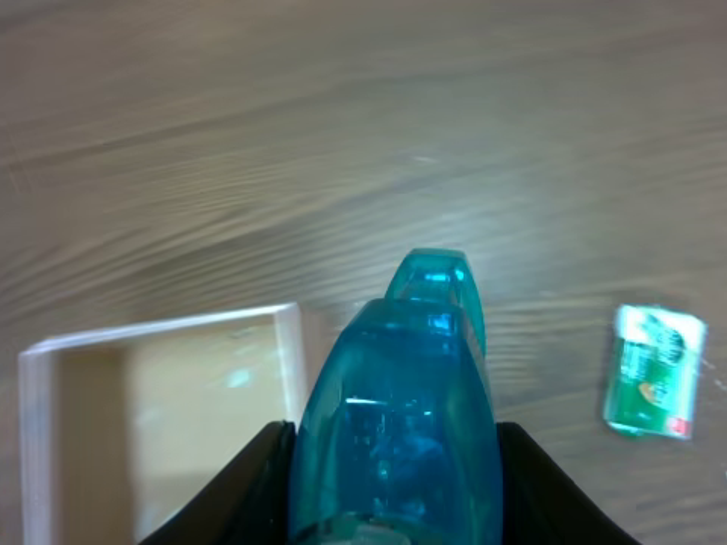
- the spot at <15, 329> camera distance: 47.8cm.
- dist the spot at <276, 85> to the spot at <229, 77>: 4.9cm.
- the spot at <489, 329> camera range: 39.7cm.
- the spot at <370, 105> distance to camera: 44.4cm.
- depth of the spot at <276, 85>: 46.5cm.
